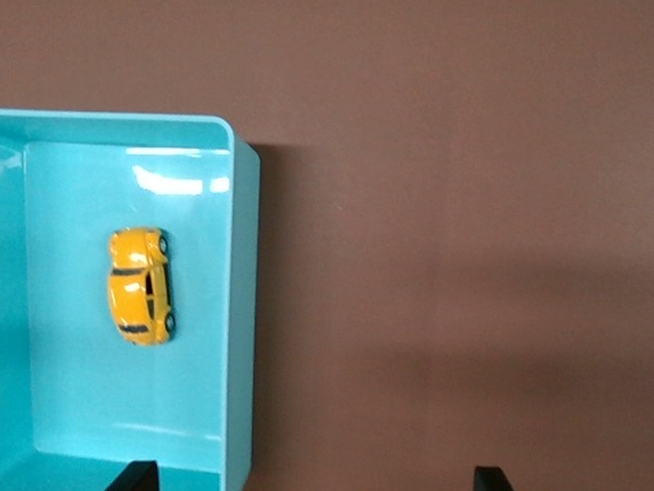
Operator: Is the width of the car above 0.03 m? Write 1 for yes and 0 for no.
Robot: 1
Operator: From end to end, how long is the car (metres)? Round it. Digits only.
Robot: 0.10
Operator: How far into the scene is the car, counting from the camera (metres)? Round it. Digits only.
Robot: 0.45
